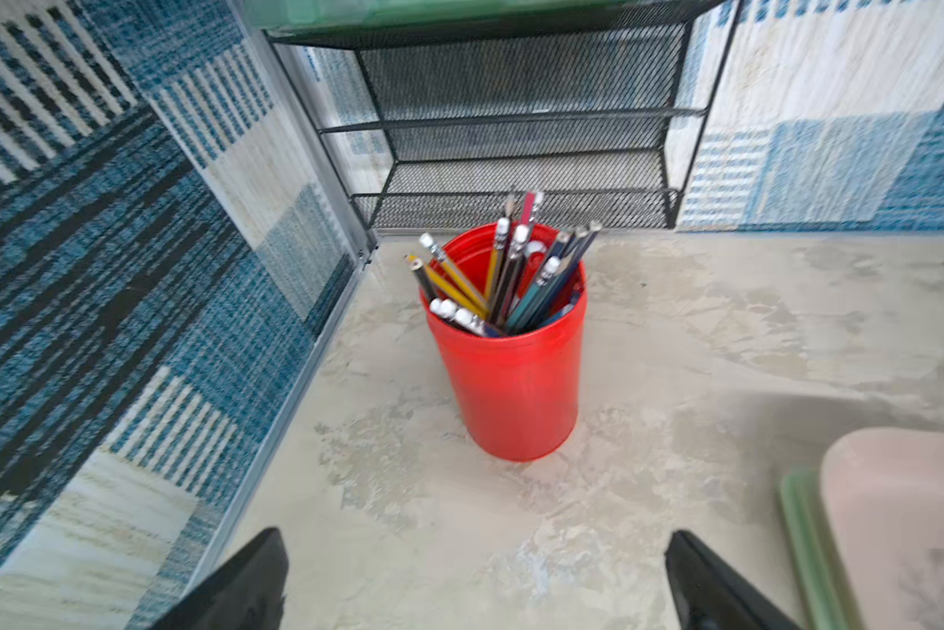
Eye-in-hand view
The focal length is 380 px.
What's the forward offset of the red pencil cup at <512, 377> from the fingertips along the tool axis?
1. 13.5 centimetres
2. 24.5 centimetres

1. 13.5 centimetres

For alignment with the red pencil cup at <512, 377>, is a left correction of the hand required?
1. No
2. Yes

1. No

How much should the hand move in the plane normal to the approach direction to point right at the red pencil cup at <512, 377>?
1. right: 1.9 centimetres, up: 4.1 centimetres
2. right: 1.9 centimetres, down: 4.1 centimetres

2. right: 1.9 centimetres, down: 4.1 centimetres

